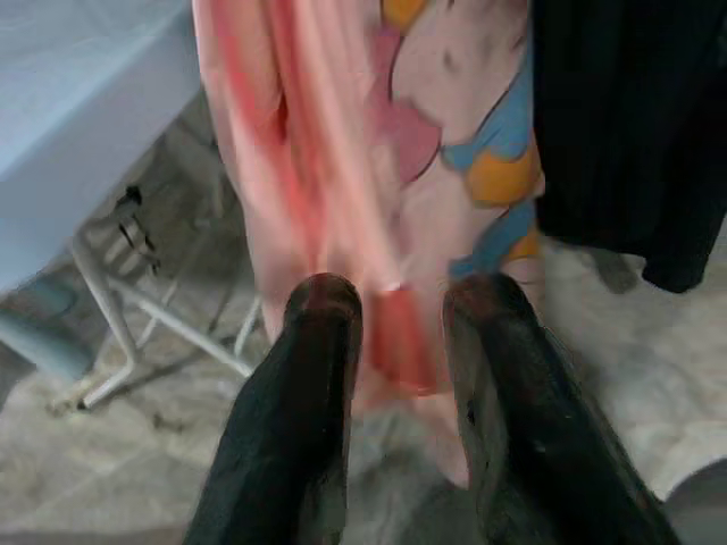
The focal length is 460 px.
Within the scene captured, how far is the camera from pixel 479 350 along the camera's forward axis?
0.239ft

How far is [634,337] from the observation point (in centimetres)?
83.2

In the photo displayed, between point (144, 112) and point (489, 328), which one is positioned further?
point (144, 112)

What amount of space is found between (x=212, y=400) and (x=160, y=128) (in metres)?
0.765

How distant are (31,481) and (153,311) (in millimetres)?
512

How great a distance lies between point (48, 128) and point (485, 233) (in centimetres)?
25.5

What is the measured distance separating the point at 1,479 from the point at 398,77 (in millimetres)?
1121

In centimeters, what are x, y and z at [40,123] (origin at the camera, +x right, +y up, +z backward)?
(-14.3, 6.6, -20.0)

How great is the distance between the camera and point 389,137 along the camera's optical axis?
246 mm

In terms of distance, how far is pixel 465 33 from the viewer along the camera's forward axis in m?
0.241

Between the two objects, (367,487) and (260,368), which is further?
(367,487)

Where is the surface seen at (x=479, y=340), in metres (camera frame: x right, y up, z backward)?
(0.018, -0.011, -0.073)

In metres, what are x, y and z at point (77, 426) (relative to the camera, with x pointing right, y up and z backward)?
(-0.598, -0.316, -0.945)

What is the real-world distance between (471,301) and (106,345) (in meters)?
1.144

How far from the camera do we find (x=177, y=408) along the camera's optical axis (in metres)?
0.920

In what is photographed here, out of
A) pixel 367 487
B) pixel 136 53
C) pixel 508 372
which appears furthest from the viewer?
pixel 367 487

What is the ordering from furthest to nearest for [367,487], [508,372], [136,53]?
[367,487]
[136,53]
[508,372]

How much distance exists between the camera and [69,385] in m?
1.006

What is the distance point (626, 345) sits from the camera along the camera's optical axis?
2.708ft

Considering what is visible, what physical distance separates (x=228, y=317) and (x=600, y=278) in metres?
0.795

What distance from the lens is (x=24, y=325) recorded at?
2.909 ft

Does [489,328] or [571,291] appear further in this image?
[571,291]

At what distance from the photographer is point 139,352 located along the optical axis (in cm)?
82.3
